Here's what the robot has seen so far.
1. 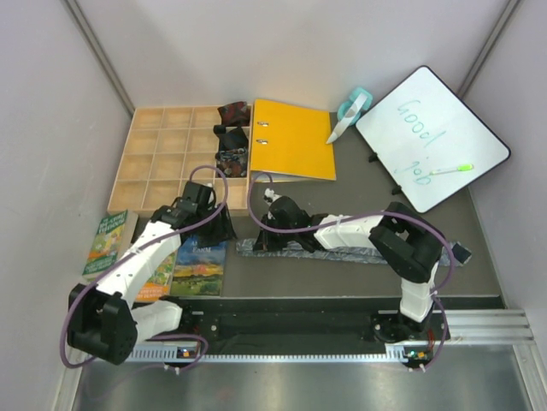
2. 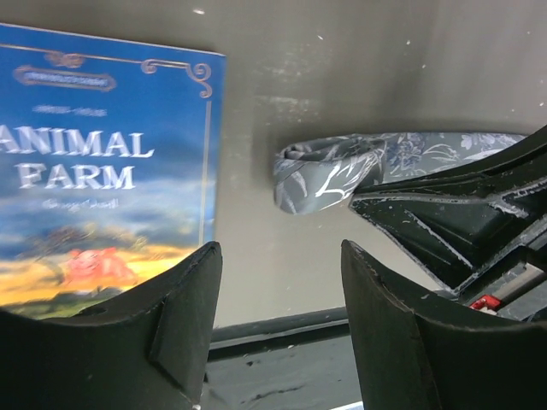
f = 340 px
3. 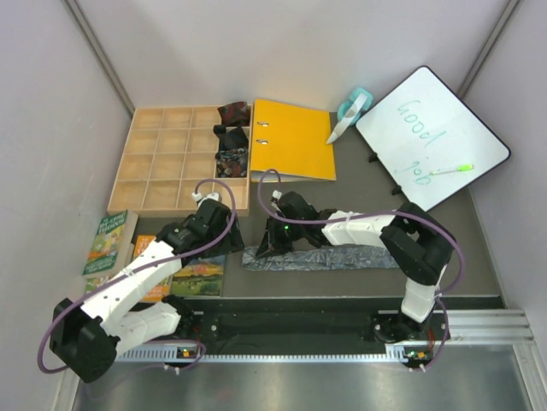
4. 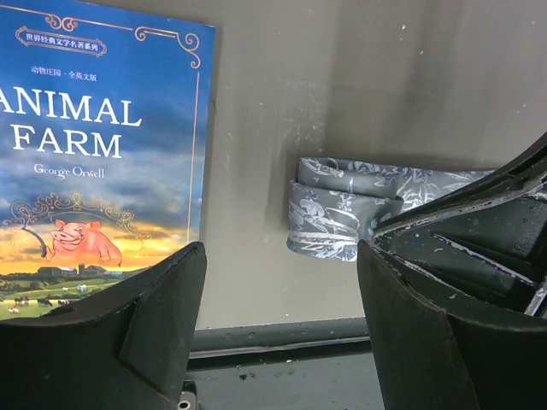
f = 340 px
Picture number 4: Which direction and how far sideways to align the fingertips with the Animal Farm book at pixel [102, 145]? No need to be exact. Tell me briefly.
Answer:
Roughly 99 mm to the left.
